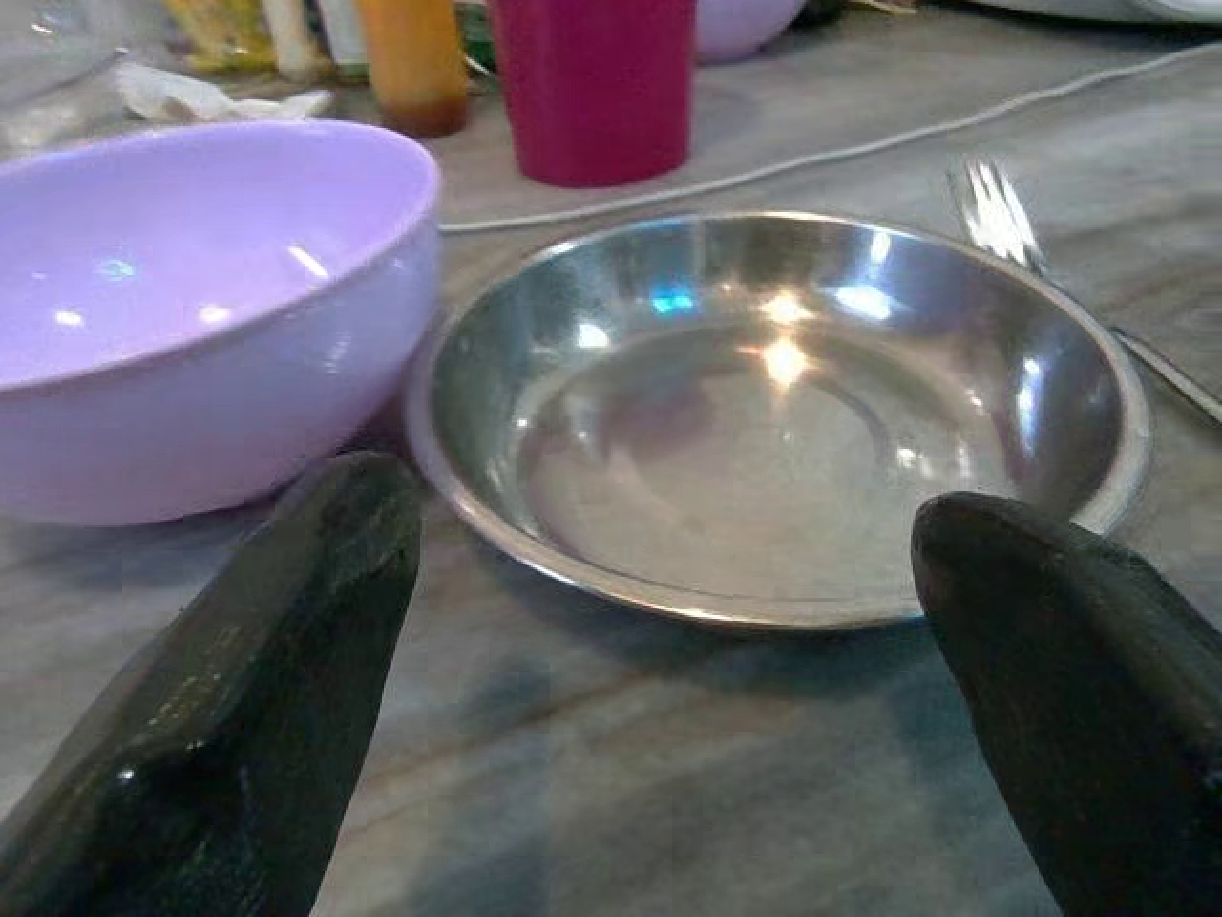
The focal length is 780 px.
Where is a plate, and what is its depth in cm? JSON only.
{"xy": [785, 421], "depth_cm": 20.3}
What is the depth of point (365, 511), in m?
0.085
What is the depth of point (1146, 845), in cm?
6.1
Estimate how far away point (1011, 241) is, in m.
0.262
